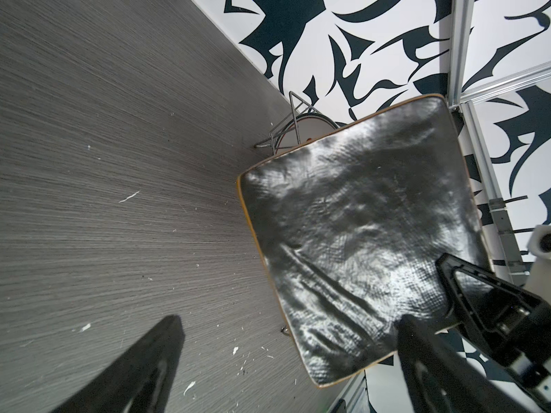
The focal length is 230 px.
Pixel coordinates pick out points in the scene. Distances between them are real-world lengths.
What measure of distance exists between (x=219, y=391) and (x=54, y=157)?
1.007ft

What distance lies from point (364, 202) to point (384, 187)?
0.023m

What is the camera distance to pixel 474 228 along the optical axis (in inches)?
8.58

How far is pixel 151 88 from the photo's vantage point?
296 millimetres

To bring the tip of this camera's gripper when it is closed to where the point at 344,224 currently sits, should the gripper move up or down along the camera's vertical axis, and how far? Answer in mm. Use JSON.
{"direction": "up", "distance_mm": 32}

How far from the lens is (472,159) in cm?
66.2

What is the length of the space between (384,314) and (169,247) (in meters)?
0.246

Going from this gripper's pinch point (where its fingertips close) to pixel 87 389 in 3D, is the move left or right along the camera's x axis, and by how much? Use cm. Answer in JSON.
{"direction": "left", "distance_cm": 5.5}

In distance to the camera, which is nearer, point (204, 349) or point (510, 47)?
point (204, 349)

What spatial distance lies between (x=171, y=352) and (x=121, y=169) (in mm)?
219

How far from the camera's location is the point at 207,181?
1.145ft

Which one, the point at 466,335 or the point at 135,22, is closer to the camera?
the point at 466,335

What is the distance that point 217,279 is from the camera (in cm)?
33.6

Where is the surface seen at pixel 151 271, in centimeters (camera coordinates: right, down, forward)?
(-13.6, 6.7, 26.4)

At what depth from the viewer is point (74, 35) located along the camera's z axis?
0.776 ft

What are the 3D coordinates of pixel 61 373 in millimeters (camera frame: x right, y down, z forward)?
(-168, 122, 196)

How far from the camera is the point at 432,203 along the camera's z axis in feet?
0.711

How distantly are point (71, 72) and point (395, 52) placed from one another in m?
0.633

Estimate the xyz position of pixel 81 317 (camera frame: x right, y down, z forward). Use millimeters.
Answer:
(-166, 89, 210)

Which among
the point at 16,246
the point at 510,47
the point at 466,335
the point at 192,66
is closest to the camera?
the point at 16,246

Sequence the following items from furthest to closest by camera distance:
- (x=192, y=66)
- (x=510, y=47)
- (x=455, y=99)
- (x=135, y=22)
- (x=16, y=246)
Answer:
1. (x=455, y=99)
2. (x=510, y=47)
3. (x=192, y=66)
4. (x=135, y=22)
5. (x=16, y=246)

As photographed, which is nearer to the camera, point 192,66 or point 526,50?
point 192,66

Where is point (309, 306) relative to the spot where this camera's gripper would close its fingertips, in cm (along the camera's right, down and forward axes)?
(2.7, 3.8, 11.7)

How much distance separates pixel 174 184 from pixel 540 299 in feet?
1.278

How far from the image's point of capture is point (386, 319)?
22.0 centimetres

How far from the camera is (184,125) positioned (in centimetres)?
33.0

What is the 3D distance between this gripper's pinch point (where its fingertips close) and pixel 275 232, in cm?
11.4
